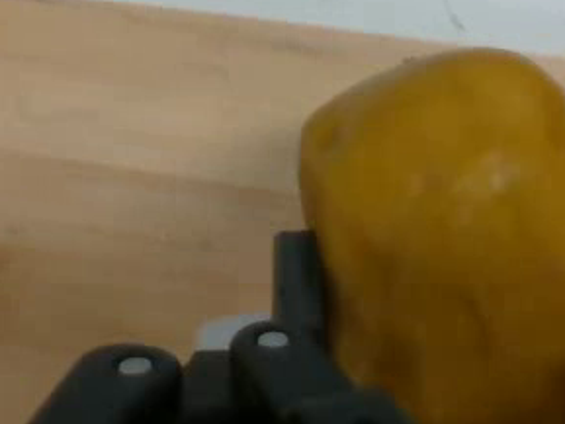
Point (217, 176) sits 31.3 centimeters from the camera.
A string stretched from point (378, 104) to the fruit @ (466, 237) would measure 2.9 centimeters.
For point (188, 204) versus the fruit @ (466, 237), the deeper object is point (188, 204).
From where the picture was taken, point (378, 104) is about 18.8 centimeters away.
